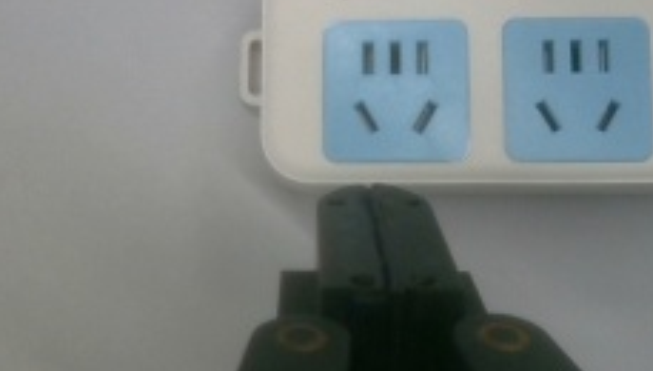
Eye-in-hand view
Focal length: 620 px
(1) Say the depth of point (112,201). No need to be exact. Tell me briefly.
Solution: The distance from the camera to point (112,201) is 177 millimetres.
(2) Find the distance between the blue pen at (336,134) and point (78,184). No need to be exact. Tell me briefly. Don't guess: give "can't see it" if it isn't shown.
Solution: can't see it
